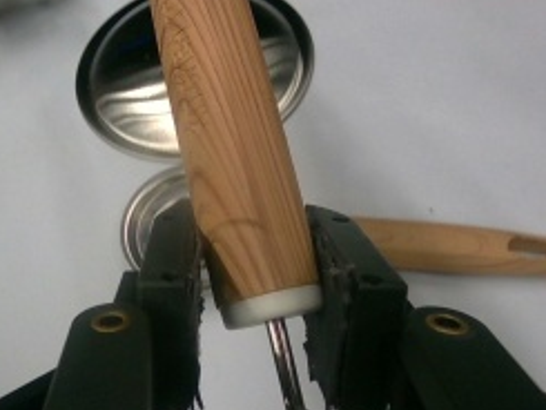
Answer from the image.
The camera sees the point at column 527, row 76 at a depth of 28.7cm.
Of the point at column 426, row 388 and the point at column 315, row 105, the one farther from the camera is the point at column 315, row 105.
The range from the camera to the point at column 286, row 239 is 9.4cm.
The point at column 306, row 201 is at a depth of 25.5cm.
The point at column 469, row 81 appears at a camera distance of 28.7cm.
